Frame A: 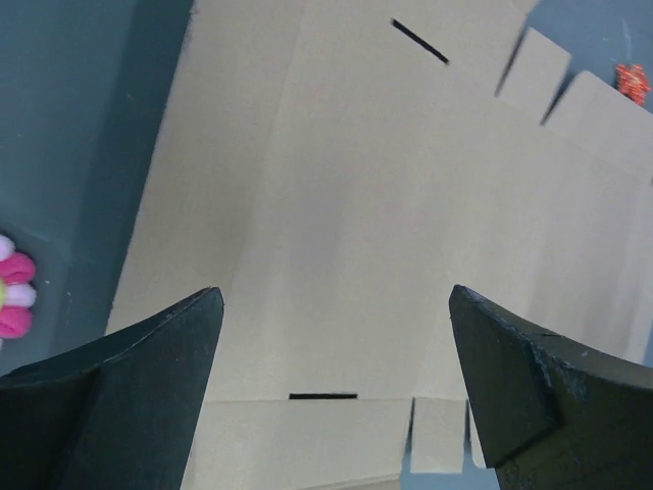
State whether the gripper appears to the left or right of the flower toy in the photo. right
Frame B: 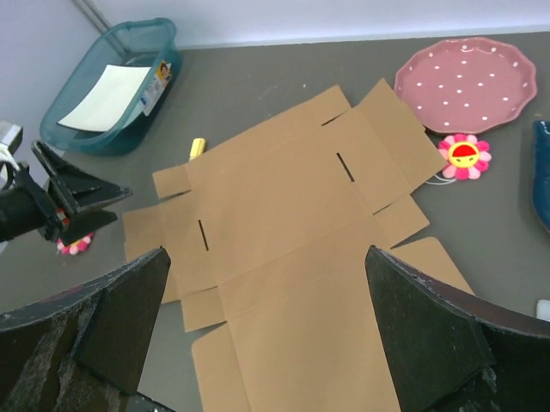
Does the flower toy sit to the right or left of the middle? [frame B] right
